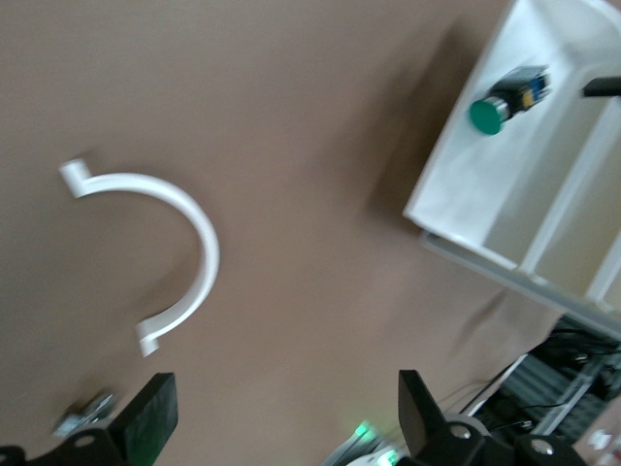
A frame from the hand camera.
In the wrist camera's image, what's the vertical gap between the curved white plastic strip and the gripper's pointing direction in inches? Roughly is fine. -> Up: 4 inches
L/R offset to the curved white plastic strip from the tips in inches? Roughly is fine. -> Left: 7 inches
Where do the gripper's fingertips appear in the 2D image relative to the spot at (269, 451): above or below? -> Above
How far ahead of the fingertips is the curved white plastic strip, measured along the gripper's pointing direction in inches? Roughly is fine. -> About 6 inches
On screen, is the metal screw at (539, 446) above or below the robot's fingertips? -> Below
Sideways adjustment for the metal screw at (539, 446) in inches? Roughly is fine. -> Right: 3 inches
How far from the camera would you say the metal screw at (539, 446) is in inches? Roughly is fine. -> About 4 inches
